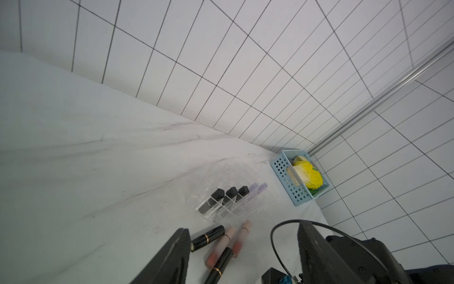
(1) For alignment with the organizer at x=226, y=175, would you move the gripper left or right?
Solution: left
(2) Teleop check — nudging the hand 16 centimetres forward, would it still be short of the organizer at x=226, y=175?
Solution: Yes.
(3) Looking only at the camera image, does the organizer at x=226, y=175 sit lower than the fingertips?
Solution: No.
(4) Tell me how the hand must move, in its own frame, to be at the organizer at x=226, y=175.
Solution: Left: 2.6 centimetres, then down: 21.2 centimetres, then forward: 32.4 centimetres.
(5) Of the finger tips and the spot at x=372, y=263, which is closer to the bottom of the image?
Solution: The spot at x=372, y=263.
